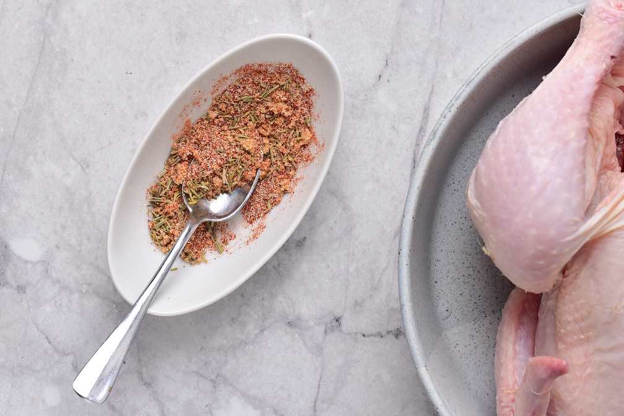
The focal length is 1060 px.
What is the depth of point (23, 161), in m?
0.548
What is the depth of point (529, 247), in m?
0.439
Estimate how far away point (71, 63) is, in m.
0.547
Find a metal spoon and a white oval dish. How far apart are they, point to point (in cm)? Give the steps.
Metal spoon: at (125, 330), depth ≈ 51.5 cm
White oval dish: at (279, 219), depth ≈ 53.6 cm
Gap across the image ≈ 9.0 cm
Depth gap = 53.6 - 51.5 = 2.1 cm
Total distance = sqrt(gap across the image^2 + depth gap^2) = sqrt(9.0^2 + 2.1^2) = 9.2 cm
